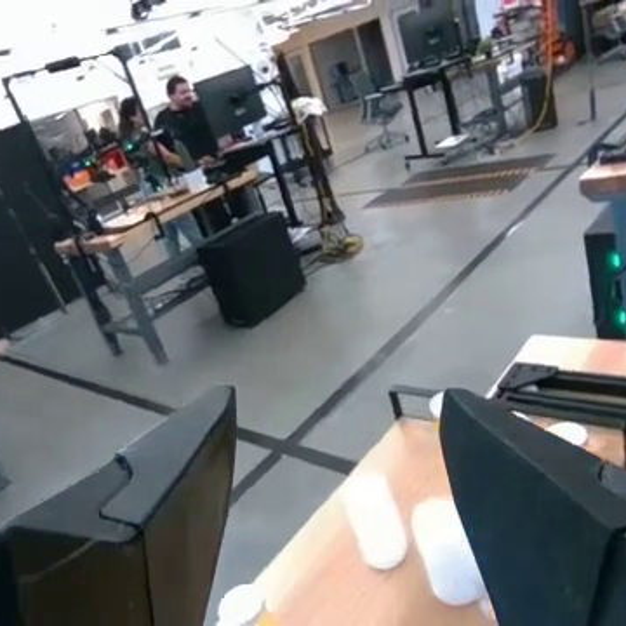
(1) How far should the hand move laterally to line up with the white cap @ (x=246, y=600), in millimetres? Number only. Use signs: + is left.
Solution: 40
(2) Is the white cap @ (x=246, y=600) still farther away than 70 mm along the line the tool tip is pointing?
Solution: Yes
